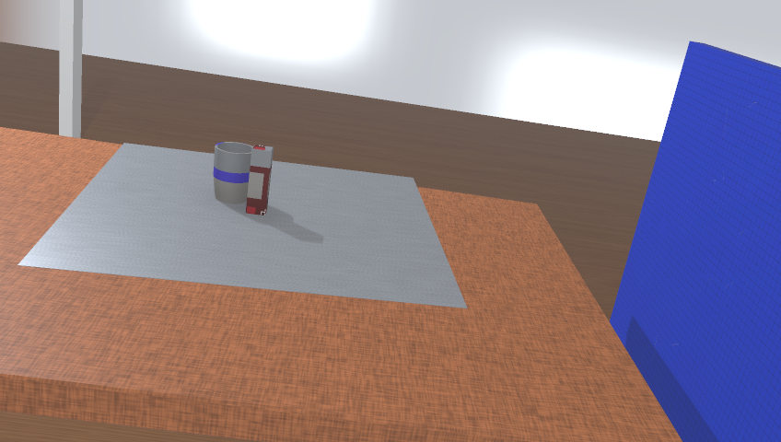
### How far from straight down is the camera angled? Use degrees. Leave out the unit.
70

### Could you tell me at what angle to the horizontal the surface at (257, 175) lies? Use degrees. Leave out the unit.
90

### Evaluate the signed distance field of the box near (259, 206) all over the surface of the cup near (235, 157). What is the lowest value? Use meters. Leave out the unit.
0.010

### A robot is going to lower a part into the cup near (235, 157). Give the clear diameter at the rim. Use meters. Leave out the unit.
0.041

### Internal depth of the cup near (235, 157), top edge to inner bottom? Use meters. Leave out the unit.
0.058

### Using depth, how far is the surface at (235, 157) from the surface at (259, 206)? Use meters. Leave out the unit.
0.060

